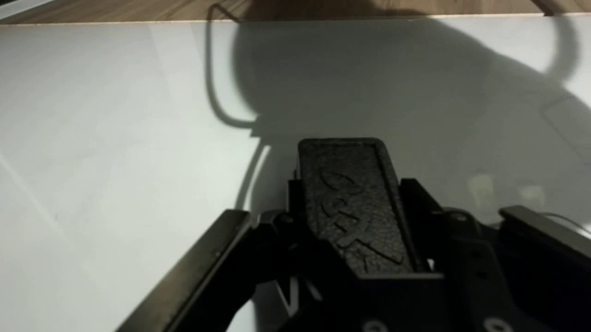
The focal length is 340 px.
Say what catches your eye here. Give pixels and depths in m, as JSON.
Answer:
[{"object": "black oblong block", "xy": [356, 205], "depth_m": 0.151}]

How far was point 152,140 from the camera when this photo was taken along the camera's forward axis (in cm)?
27.9

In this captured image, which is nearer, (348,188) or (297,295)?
(297,295)

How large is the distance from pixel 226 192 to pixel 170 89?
0.609 feet

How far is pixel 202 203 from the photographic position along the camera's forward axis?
0.218m

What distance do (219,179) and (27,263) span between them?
0.118m

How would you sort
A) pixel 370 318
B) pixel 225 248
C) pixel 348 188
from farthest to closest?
pixel 348 188, pixel 225 248, pixel 370 318

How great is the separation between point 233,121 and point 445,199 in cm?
17.9

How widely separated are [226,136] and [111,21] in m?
0.476

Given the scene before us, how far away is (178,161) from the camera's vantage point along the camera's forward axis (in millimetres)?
255

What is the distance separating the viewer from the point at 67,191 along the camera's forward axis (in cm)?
23.7

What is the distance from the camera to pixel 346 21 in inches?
18.96

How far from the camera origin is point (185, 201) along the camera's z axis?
0.724 ft

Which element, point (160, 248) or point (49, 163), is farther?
point (49, 163)

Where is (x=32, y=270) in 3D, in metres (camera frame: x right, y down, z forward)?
(-0.146, 0.059, 0.189)

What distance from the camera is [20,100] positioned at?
37.5cm

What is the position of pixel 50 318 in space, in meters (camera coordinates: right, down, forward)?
(-0.119, 0.074, 0.164)

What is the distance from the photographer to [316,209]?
5.91 inches
